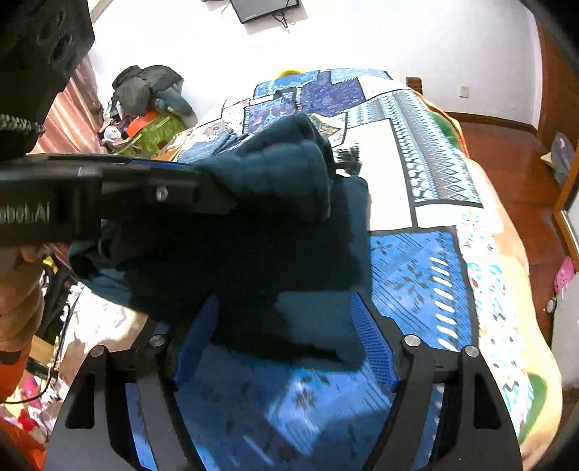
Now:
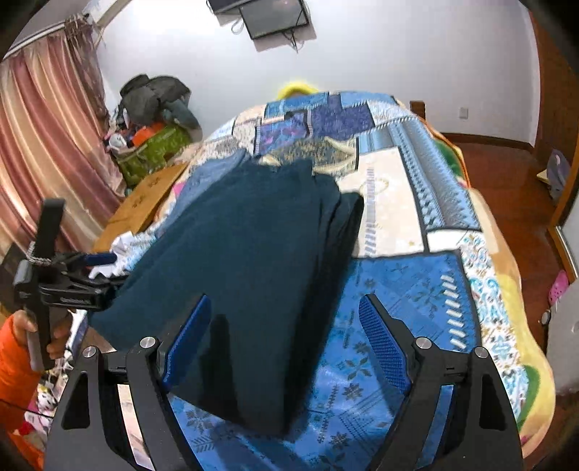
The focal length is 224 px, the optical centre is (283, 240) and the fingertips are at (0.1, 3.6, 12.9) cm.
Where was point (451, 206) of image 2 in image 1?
[445, 177]
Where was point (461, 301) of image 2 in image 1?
[456, 290]
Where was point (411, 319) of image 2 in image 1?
[392, 309]
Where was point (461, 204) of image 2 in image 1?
[458, 176]
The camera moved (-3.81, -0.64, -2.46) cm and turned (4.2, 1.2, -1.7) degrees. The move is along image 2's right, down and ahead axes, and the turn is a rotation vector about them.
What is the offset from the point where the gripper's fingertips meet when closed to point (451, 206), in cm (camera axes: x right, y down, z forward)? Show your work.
Same point in image 1: (445, 177)
Lens distortion: too large to triangulate
Estimated depth ≈ 22.9 cm
Right of the camera ≈ 21.9 cm
Down from the camera ≈ -4.5 cm
From the fingertips = (right, down, depth) − fingertips = (21.9, -4.5, 22.9) − (0.1, 3.6, 12.9) = (21.8, -8.1, 10.0) cm
Would the fingertips close on that exact spot? no
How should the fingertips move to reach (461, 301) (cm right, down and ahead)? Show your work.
Same point in image 1: (456, 290)
Lens distortion: too large to triangulate
Estimated depth ≈ 14.8 cm
Right of the camera ≈ 16.1 cm
Down from the camera ≈ 5.5 cm
From the fingertips = (right, down, depth) − fingertips = (16.1, 5.5, 14.8) − (0.1, 3.6, 12.9) = (16.0, 1.9, 1.9) cm
Would the fingertips close on that exact spot? no
